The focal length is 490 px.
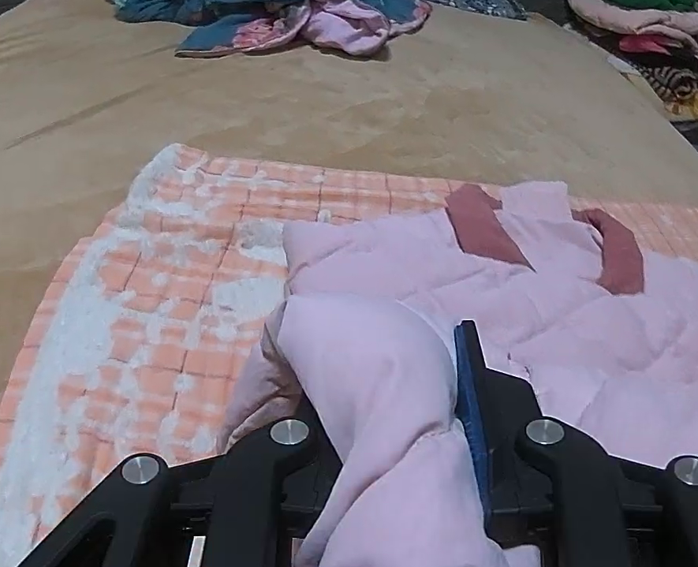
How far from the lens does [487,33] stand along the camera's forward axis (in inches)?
46.31

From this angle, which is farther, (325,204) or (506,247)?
(325,204)

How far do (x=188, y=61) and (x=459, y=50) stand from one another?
0.621 metres

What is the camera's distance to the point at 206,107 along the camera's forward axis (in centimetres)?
67.1

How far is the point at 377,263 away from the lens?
35.3 centimetres

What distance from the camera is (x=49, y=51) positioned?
2.669 feet

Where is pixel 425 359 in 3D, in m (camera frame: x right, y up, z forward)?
(0.015, -0.015, 0.094)

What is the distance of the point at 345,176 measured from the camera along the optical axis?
0.565m

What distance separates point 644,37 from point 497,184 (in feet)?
3.626

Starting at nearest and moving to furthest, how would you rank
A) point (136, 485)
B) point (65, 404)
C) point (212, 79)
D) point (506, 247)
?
point (136, 485), point (65, 404), point (506, 247), point (212, 79)

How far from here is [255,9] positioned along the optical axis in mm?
867

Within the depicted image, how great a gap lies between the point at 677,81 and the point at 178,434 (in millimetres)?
1608

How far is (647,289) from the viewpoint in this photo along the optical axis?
1.454 feet

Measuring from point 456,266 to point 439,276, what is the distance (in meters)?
0.021

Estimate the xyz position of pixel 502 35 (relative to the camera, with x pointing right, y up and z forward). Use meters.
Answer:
(0.427, 0.707, 1.200)

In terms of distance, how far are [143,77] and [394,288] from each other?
66.2 cm

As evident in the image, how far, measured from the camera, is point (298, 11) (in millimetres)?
855

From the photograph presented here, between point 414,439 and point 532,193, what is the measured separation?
507 mm

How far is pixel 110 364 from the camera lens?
343 mm

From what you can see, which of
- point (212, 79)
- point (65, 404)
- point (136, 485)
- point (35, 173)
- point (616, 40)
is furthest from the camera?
point (616, 40)

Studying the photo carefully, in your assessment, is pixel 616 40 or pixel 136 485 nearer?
pixel 136 485

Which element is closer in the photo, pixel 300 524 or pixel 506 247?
pixel 300 524

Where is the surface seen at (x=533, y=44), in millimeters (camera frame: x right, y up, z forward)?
(514, 673, 1175)
